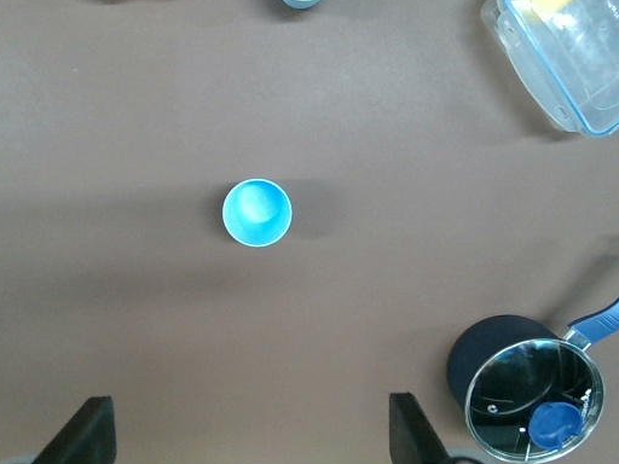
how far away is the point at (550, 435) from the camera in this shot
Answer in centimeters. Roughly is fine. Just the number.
56

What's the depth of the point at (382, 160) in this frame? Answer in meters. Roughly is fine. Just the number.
0.60

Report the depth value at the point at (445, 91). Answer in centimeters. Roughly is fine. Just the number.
58

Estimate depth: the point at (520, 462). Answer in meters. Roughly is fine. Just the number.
0.59

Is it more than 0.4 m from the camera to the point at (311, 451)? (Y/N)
Y

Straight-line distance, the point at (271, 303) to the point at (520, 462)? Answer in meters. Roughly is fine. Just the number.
0.37

